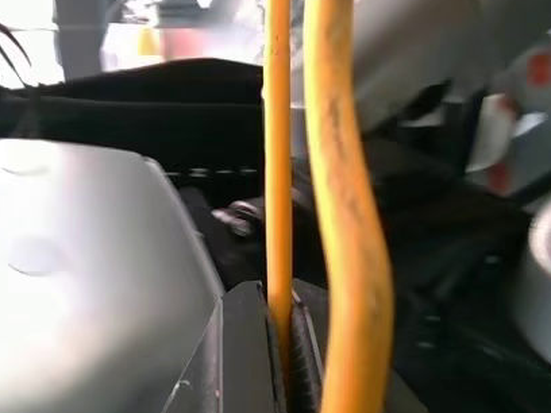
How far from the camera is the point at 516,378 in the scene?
224 millimetres

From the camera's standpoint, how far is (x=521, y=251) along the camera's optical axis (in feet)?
0.810

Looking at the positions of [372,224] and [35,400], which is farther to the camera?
[35,400]

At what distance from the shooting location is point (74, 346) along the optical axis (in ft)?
0.514

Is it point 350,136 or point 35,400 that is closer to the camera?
point 350,136

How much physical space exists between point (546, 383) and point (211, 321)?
7.40 inches

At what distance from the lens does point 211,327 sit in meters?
0.077

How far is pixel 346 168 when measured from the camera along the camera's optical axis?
57 mm

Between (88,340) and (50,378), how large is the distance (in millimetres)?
17

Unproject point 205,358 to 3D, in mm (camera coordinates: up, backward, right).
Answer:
(-21, -72, -10)

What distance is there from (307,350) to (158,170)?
0.648 feet

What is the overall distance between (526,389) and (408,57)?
20.8 centimetres

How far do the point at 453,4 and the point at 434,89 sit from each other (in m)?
0.053

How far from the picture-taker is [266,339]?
0.237 ft

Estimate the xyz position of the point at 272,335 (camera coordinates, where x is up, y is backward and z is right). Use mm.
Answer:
(-18, -75, 0)

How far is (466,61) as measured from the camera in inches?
14.74

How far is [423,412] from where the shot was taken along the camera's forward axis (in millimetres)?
67

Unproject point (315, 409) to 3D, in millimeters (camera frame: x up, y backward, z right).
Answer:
(-26, -66, 5)

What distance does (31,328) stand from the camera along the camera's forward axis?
158mm

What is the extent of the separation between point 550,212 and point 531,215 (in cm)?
3.7
